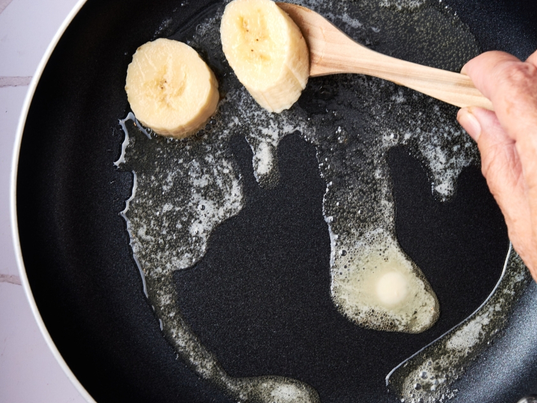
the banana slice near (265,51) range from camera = 13.6 in
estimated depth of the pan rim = 13.6 in
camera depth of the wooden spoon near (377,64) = 13.6 in
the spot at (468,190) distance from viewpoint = 14.5 in
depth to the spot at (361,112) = 14.5 in
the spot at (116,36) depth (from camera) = 14.6 in
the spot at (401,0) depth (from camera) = 14.7 in
